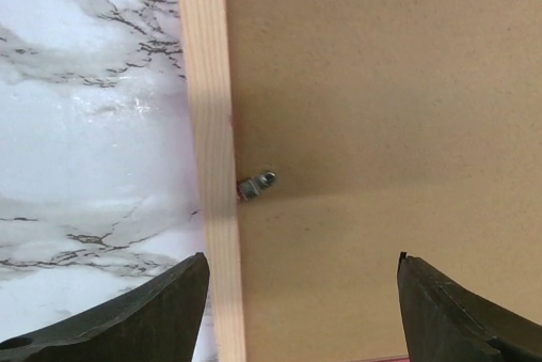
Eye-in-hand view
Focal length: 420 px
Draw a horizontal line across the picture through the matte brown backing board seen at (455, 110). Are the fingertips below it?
yes

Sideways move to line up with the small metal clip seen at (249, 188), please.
0.026 metres left

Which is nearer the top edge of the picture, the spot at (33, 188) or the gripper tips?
the spot at (33, 188)

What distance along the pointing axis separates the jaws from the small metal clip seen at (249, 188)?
about 0.045 metres

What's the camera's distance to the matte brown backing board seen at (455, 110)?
about 0.181 metres

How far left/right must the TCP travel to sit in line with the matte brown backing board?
0.063 metres right

